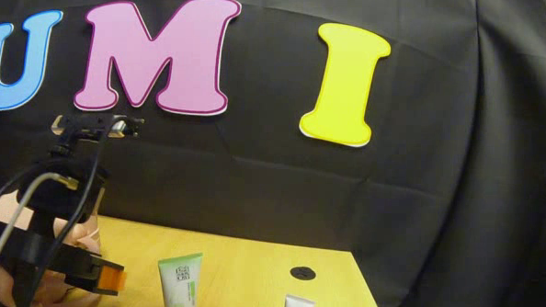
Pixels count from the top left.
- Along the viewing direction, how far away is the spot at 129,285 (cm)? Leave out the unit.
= 41.7
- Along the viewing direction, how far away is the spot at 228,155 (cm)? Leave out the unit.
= 62.3
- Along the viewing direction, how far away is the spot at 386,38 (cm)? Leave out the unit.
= 60.7
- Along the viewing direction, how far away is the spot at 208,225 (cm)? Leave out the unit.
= 67.3
